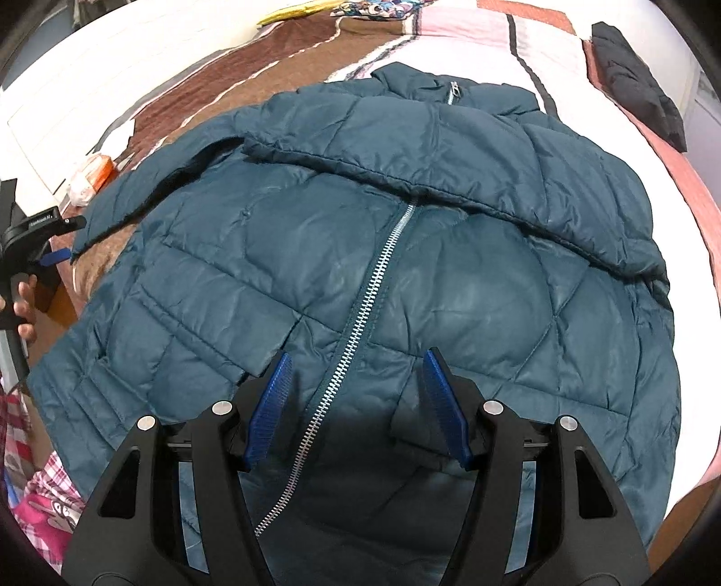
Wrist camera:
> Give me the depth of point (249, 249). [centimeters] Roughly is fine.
Approximately 18 centimeters.
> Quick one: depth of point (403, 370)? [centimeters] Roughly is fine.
Depth: 14 centimeters.
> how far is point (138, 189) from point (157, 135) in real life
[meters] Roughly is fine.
Estimated: 0.31 meters.
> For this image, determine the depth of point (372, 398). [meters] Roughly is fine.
It's about 0.13 meters away.
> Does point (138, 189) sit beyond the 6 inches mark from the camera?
yep
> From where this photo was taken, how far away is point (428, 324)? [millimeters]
Roughly 142 millimeters.
